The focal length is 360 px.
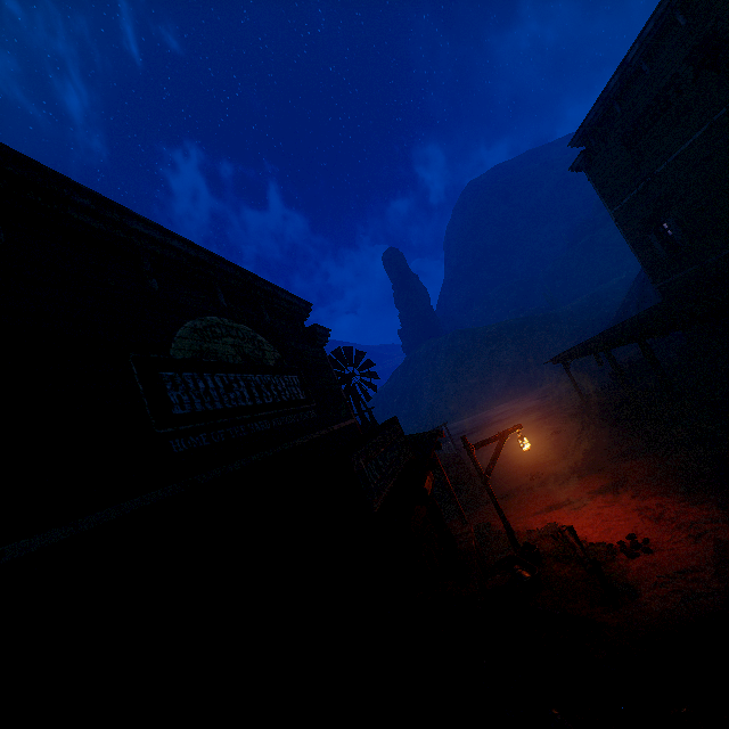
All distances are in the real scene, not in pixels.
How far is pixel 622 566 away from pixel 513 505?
18.5 ft

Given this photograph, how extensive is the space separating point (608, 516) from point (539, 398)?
91.8 ft

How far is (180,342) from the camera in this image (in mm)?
5492

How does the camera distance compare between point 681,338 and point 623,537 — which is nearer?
point 623,537

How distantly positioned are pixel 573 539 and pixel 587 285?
245ft

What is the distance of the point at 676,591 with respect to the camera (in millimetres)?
6336

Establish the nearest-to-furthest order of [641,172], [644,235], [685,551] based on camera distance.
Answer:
[685,551]
[641,172]
[644,235]

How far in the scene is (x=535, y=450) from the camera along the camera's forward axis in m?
18.5

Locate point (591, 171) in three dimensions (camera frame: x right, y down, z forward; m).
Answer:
(10.87, -9.24, 17.44)

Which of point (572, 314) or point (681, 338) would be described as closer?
point (681, 338)

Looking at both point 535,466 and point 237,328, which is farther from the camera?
point 535,466

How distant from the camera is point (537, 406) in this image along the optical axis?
31594mm

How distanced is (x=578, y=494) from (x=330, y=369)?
8.78m

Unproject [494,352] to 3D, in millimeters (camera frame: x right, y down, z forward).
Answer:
(18841, -1728, 52656)

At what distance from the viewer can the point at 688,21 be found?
11227 millimetres

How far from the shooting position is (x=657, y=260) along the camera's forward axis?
1611 cm

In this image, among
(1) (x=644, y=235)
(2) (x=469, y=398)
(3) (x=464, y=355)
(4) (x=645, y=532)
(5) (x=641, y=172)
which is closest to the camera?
(4) (x=645, y=532)

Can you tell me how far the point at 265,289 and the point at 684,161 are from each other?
1564 cm

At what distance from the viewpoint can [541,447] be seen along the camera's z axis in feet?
61.2

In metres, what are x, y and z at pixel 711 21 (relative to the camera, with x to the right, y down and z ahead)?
(10.20, -10.10, 10.72)

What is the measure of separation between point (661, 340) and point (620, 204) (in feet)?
37.1

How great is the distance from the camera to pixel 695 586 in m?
6.24

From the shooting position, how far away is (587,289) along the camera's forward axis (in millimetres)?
68312
